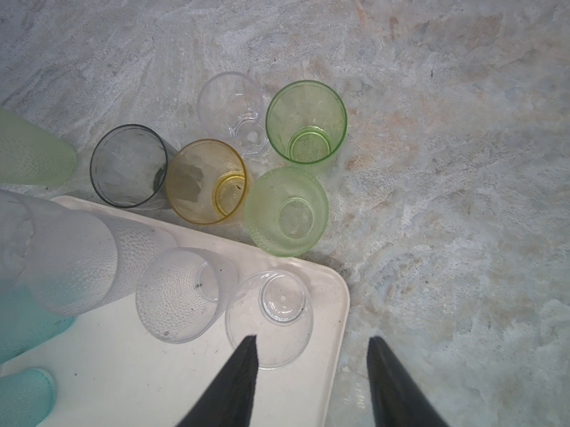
Which way is the tray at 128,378 from the gripper, left or right? Return JSON. -> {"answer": "left"}
Estimate the gripper-frame move that brings the fingertips to the frosted tumbler at 30,157. Use centimeters. Return JSON. Count left and up and forward as positive. -> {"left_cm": 30.8, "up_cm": 2.0, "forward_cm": 20.3}
what is distance of the tray to the camera
Use centimeters. Return JSON. -> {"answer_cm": 27.4}
Need the vertical delta between the gripper's pointing axis and the tray in end-effector coordinates. Use centimeters. Return JSON. Positive means up. -> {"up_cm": -19.5}
